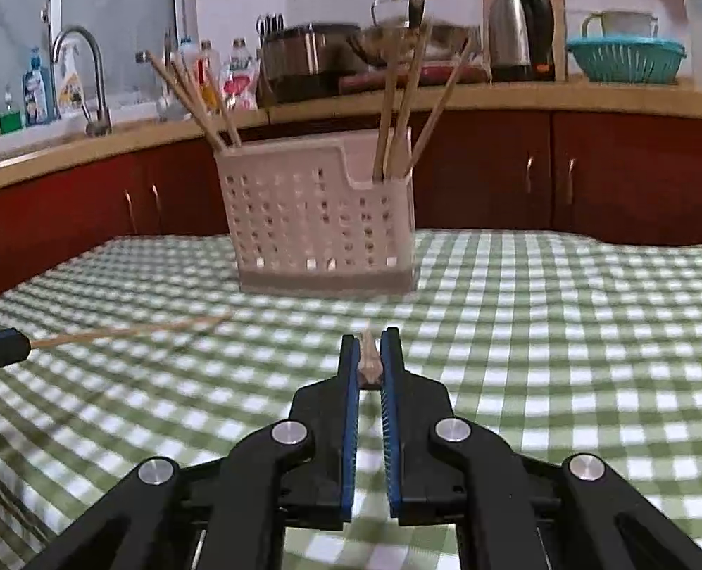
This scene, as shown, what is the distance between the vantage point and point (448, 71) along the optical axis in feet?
2.947

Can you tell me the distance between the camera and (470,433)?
0.255 feet

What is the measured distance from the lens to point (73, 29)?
888 millimetres

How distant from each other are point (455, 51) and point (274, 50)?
50.9 cm

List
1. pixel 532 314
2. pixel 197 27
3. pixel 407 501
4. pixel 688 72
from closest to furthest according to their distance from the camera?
pixel 407 501 < pixel 532 314 < pixel 688 72 < pixel 197 27

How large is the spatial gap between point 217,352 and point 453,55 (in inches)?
38.16

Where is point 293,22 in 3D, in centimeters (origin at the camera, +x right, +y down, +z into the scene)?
(-25.8, -111.9, 160.6)

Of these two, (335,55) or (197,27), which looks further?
(197,27)

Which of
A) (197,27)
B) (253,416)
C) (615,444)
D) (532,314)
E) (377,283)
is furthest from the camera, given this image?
(197,27)

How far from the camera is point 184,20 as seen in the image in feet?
4.608

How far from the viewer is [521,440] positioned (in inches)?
8.49

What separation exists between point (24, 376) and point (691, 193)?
0.849 m

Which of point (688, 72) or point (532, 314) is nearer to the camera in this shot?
point (532, 314)

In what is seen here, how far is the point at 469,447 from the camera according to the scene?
0.244 feet

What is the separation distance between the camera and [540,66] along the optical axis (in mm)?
741

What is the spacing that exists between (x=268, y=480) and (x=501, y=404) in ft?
0.696

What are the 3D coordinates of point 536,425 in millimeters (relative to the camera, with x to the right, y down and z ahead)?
(105, 83, 224)

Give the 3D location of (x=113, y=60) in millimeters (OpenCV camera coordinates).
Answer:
(-931, -832, 1318)

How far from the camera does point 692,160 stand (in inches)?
18.20

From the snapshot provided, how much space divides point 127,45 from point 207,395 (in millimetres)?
1649

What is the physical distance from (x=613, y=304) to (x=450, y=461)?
1.077 ft

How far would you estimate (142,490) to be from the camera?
0.205 ft
